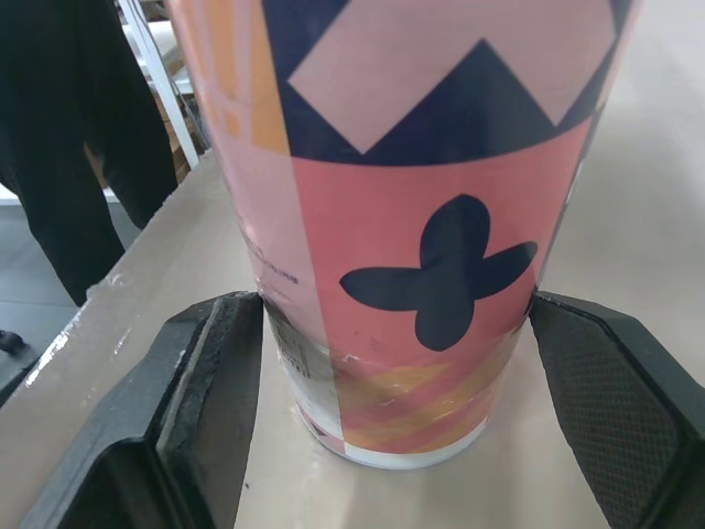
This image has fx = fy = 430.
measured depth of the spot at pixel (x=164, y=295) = 0.16 meters
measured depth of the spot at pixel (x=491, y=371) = 0.09 meters
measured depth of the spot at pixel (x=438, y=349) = 0.08 meters
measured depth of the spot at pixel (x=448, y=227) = 0.06 meters
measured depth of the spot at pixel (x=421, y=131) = 0.05 meters
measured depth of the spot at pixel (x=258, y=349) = 0.09 meters
